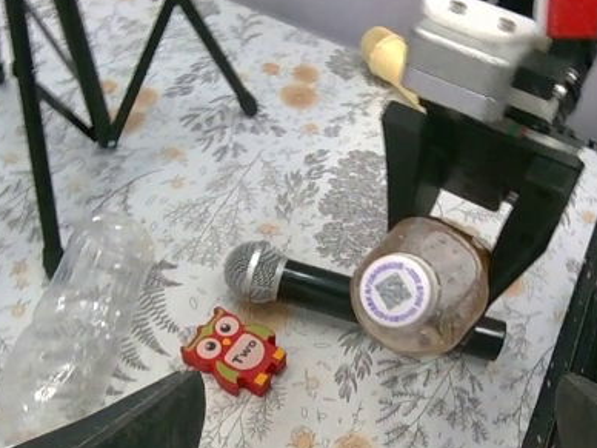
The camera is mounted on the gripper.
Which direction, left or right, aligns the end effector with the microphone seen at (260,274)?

Looks like left.

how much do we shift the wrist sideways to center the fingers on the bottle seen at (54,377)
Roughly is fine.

Roughly 24cm left for the bottle seen at (54,377).

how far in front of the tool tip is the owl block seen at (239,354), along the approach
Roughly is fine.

Roughly 19cm ahead of the tips.

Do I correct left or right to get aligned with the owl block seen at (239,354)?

Left for the owl block seen at (239,354).

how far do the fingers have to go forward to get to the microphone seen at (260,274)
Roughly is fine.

Roughly 24cm ahead of the tips.

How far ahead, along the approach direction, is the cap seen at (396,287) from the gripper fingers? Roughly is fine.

8cm more.

